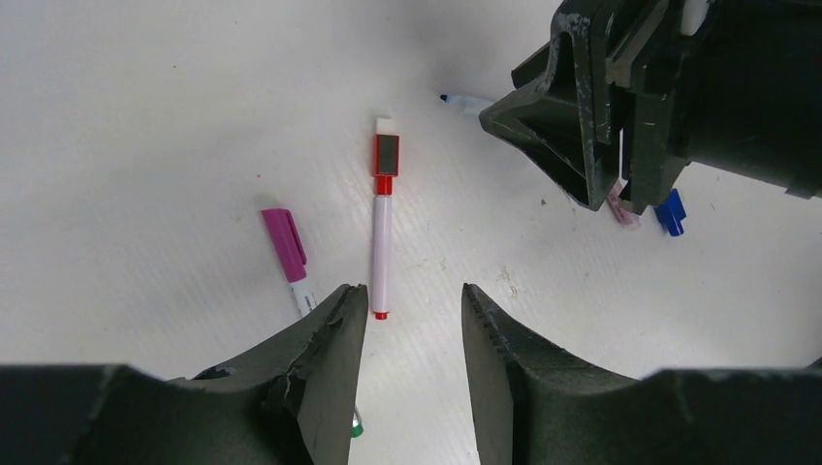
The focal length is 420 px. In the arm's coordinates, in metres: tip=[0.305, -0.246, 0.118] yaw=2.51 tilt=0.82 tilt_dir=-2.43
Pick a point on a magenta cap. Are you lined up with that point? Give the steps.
Magenta cap: pixel (278, 218)
Going straight down, the gripper lands at: (375, 252)
Offset right in the picture ~ -0.053 m
Offset up in the picture ~ 0.021 m
Picture right, in the arm's axes = (cos(yaw), sin(yaw)) = (cos(2.51), sin(2.51)) = (-0.807, 0.590)
Picture up, in the arm's axes = (-sin(yaw), cos(yaw)) = (-0.590, -0.807)
Move = offset right * picture right + offset up * picture up = -0.053 * (-0.807, 0.590) + 0.021 * (-0.590, -0.807) = (0.030, -0.048) m
Target = tip + move = (0.305, -0.246) + (0.030, -0.048) = (0.335, -0.294) m
Length of the move = sqrt(0.030**2 + (-0.048)**2) = 0.057 m
Lined up (within 0.02 m)? 0.057 >= 0.02, so no
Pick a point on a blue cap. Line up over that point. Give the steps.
Blue cap: pixel (666, 217)
Going straight down, the gripper lands at: (375, 252)
Offset right in the picture ~ 0.203 m
Offset up in the picture ~ 0.020 m
Picture right, in the arm's axes = (cos(yaw), sin(yaw)) = (cos(2.51), sin(2.51)) = (-0.807, 0.590)
Picture up, in the arm's axes = (-sin(yaw), cos(yaw)) = (-0.590, -0.807)
Move = offset right * picture right + offset up * picture up = 0.203 * (-0.807, 0.590) + 0.020 * (-0.590, -0.807) = (-0.176, 0.104) m
Target = tip + move = (0.305, -0.246) + (-0.176, 0.104) = (0.129, -0.142) m
Length of the move = sqrt((-0.176)**2 + 0.104**2) = 0.204 m
Lined up before moving (within 0.02 m)? 0.204 >= 0.02, so no
